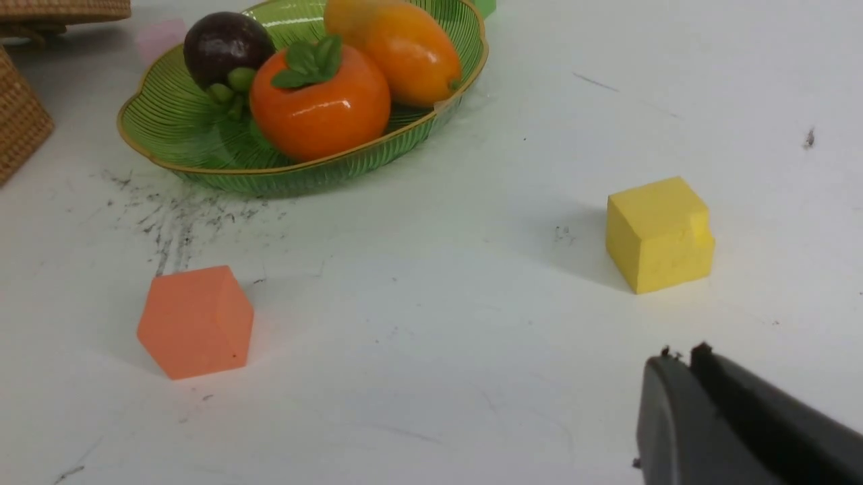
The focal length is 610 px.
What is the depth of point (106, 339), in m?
0.31
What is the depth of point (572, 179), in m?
0.35
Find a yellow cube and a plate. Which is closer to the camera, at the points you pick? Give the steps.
Yellow cube: at (659, 233), depth ≈ 25.6 cm
Plate: at (201, 144), depth ≈ 41.4 cm
Depths: 25.6 < 41.4
Closer to the camera: yellow cube
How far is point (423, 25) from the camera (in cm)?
36.2
